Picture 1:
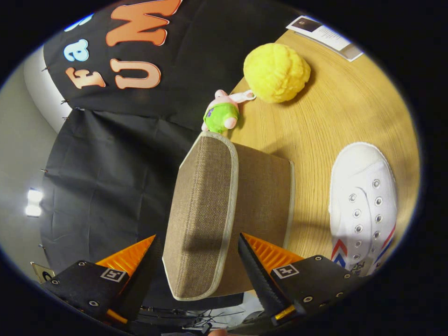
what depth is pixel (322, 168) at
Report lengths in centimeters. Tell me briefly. Pixel (322, 168) sits about 20.1 cm away.
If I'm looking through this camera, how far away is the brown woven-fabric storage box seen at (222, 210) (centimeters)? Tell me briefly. Approximately 15.4 cm.
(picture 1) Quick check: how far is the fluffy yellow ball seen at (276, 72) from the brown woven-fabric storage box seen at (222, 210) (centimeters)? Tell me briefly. About 26.8 cm apart.
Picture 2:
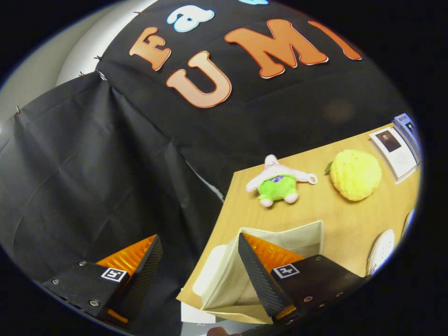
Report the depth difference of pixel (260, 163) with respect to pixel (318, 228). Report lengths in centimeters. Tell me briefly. Pixel (260, 163) is farther by 62.6 cm.
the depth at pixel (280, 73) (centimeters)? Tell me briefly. Depth: 48.5 cm.
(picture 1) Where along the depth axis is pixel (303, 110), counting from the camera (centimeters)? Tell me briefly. Looks like 25.1 cm.
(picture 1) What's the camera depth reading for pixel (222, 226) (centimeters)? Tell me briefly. Pixel (222, 226) sits about 14.9 cm away.
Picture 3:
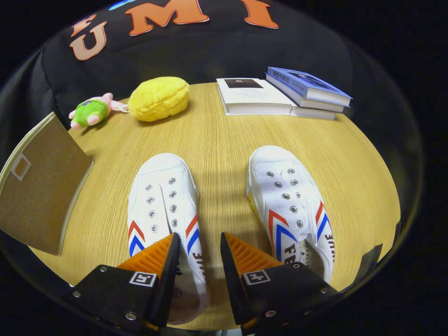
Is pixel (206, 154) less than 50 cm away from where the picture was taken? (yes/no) Yes.
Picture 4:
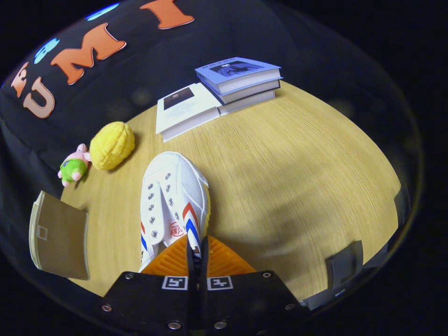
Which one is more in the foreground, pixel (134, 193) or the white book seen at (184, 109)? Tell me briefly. I'd say pixel (134, 193).
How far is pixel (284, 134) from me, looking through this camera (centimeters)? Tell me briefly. It's roughly 27.4 cm from the lens.
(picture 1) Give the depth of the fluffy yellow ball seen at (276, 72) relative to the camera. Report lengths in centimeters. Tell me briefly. 20.9 cm or so.
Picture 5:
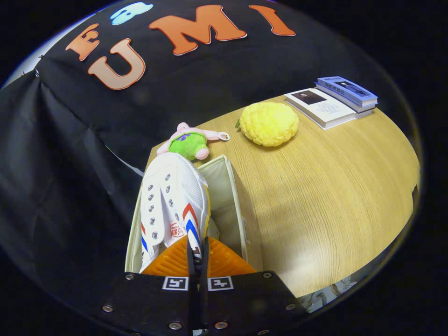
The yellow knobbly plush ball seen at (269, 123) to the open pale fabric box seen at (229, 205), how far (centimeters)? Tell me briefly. ~25.2 cm
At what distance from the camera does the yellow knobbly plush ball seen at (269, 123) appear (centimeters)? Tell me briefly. Looks like 37.0 cm.
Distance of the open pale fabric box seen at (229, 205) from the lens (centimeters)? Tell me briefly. The camera is 33.9 cm from the open pale fabric box seen at (229, 205).
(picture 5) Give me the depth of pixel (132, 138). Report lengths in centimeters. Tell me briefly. I'd say 77.4 cm.
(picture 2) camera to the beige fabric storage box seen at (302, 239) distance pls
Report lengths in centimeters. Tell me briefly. Depth: 26.7 cm.
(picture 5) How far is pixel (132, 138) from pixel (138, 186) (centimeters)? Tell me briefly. It's about 40.5 cm.
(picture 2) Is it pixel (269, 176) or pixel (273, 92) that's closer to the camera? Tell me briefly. Looks like pixel (269, 176).
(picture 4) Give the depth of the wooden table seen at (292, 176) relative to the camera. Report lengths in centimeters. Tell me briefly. I'd estimate 22.1 cm.
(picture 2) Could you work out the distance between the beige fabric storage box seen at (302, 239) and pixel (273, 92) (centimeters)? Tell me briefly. Somewhere around 61.6 cm.
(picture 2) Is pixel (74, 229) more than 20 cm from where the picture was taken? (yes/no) Yes.
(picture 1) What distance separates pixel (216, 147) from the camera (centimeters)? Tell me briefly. 17.0 cm.
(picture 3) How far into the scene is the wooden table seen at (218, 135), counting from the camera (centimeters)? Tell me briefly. About 29.0 cm.
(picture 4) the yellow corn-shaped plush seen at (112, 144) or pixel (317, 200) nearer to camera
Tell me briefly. Pixel (317, 200), it seems.
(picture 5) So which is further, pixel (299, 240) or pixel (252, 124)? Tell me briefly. My answer is pixel (252, 124).
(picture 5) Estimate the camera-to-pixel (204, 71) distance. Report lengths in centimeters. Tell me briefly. It's roughly 55.9 cm from the lens.
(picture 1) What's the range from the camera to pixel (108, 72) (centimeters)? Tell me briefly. Maybe 50.0 cm.
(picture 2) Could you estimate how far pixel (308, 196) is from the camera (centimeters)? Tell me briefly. About 45.7 cm.
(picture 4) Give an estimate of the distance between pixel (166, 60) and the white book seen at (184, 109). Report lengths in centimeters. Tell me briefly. Roughly 37.1 cm.
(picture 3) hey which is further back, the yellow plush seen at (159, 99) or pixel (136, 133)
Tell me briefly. The more distant is pixel (136, 133).
